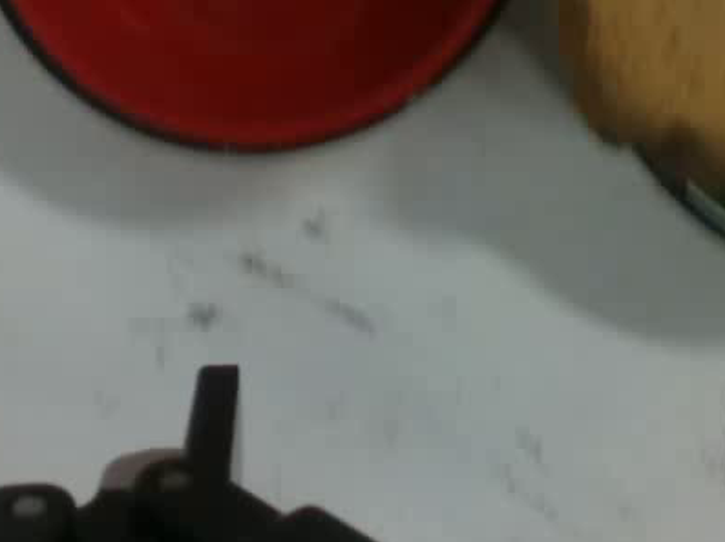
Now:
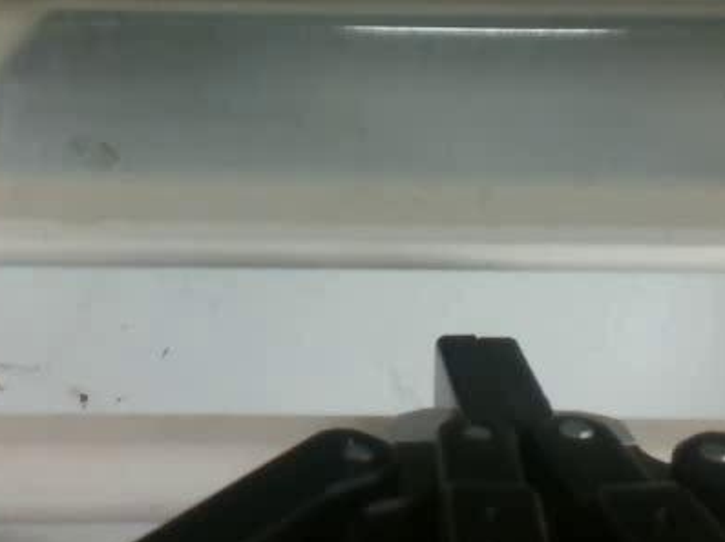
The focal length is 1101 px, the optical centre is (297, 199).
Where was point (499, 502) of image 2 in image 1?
on the gripper
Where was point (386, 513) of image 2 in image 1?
moved
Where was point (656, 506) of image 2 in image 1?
on the gripper
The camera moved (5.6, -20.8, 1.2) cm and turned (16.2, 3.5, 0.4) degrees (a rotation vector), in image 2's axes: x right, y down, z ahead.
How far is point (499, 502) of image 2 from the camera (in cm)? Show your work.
In image 1: it moves with the camera, so can't triangulate
Depth ≈ 11.4 cm
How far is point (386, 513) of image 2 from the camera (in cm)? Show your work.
In image 1: it moved, so can't triangulate
Depth ≈ 12.7 cm
